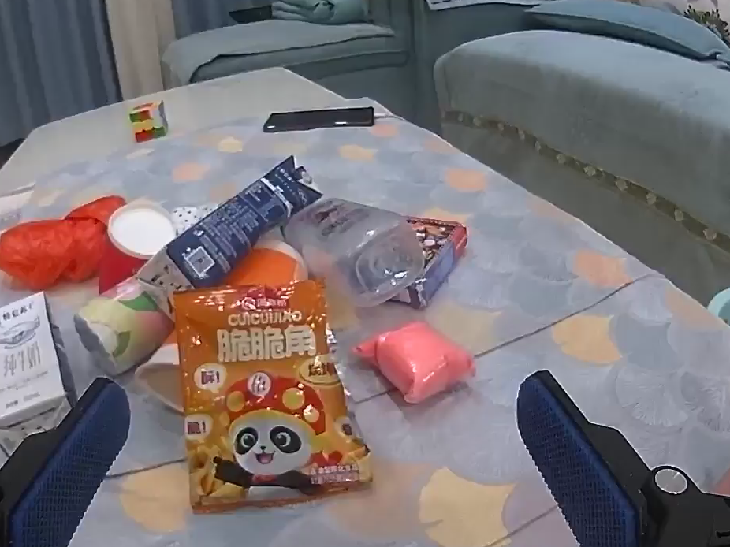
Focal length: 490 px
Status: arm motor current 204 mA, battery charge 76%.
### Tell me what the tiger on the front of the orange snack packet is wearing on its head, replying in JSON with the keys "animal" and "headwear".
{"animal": "panda, not a tiger", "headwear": "a red hat with orange spots"}

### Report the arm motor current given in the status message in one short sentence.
The arm motor current is 204 mA.

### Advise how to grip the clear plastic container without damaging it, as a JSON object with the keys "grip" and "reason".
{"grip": "close gently around its sides with light force", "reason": "the thin plastic could buckle if squeezed hard"}

### Which is closest to the camera between the phone at pixel (320, 117) and the cloth-covered table at pixel (521, 522)?
cloth-covered table

### Find the true width of the blue carton at pixel (237, 226). (in millimetres) Leave out the unit.
33

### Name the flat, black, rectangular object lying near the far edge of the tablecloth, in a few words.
A black smartphone

